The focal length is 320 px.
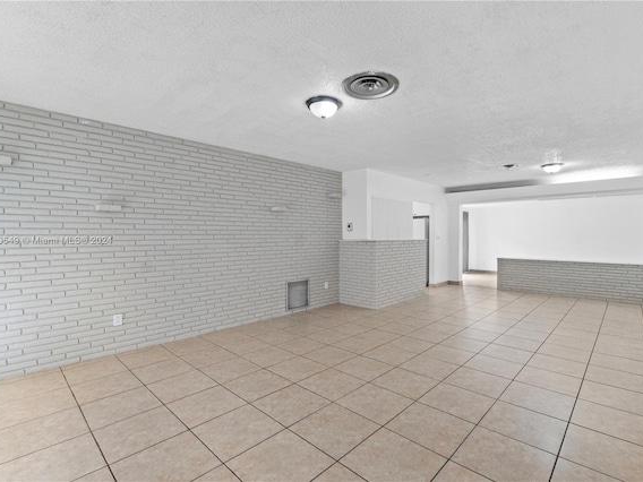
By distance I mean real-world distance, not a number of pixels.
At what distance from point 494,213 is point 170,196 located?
9856 millimetres

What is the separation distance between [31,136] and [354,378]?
4.05 m

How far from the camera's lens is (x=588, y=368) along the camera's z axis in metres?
3.24

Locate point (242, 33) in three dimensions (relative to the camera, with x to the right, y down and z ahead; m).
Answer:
(-0.50, -1.33, 2.05)

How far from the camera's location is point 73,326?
11.6 ft

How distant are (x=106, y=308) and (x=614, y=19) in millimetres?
5065

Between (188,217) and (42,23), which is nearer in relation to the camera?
(42,23)

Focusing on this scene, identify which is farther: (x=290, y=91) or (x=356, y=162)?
(x=356, y=162)

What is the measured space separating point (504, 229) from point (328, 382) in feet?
30.8

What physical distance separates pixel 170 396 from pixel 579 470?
2983 mm

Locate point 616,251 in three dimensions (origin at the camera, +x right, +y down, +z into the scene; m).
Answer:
(6.96, 0.25, 7.34)

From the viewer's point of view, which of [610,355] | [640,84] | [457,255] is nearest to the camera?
[640,84]

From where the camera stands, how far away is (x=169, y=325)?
4.23 meters

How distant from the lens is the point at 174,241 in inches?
168

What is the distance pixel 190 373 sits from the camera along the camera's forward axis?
3.24 m

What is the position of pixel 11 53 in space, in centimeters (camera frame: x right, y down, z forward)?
(-221, -134, 234)

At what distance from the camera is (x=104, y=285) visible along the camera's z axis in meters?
3.73

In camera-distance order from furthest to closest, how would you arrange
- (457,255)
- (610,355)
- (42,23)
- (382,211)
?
(457,255), (382,211), (610,355), (42,23)

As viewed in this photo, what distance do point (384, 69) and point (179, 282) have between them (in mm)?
3550

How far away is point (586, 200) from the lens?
7928 mm

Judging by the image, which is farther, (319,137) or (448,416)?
(319,137)

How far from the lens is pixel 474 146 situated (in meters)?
4.57

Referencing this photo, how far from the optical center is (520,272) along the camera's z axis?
25.1 ft
